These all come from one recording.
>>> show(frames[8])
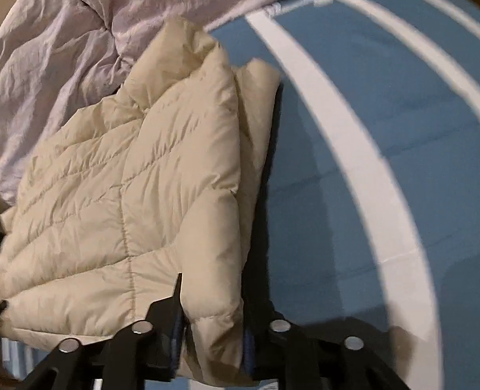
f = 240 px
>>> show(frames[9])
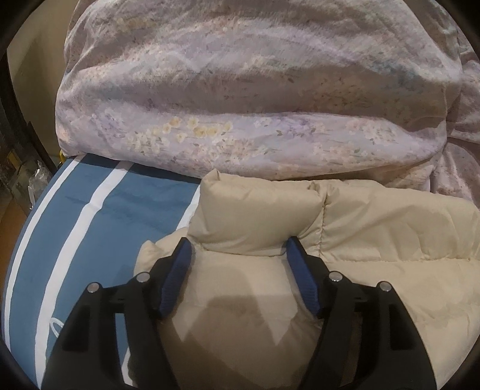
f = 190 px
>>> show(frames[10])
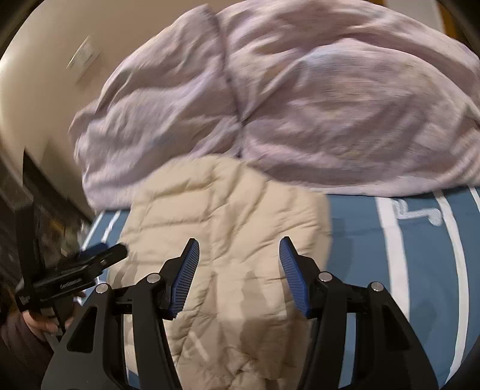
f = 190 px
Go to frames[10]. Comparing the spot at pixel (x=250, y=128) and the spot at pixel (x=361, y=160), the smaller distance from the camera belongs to the spot at pixel (x=361, y=160).
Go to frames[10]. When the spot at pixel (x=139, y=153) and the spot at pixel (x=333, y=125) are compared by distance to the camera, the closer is the spot at pixel (x=333, y=125).
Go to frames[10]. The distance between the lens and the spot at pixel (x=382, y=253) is 17.1 centimeters.
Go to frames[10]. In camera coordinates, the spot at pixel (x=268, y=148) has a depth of 27.3 centimeters.
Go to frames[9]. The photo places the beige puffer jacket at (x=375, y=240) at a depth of 10.1 centimeters.
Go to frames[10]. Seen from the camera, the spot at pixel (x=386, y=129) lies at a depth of 16.4 centimeters.
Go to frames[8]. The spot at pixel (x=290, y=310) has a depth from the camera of 12.4 centimeters.
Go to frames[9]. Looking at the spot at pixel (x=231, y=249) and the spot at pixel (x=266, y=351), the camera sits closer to the spot at pixel (x=266, y=351).
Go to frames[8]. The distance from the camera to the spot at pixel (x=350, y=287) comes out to 11.6 centimeters.
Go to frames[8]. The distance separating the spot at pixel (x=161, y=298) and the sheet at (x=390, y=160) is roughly 15.6 centimeters.
